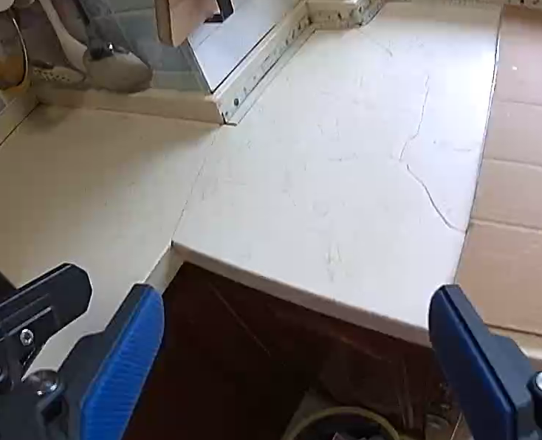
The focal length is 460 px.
How far away does the point at <94, 134> sit from the point where this was shot (m)?
0.668

Work out how far the point at <55, 293> is from the camera's viewpoint. Measure in m.
0.132

Tell me which of the point at <60, 416> and the point at <476, 260> sits nearer to the lens.
point at <60, 416>

The point at <213, 38> or the point at <340, 263>: which one is nearer the camera?
point at <340, 263>

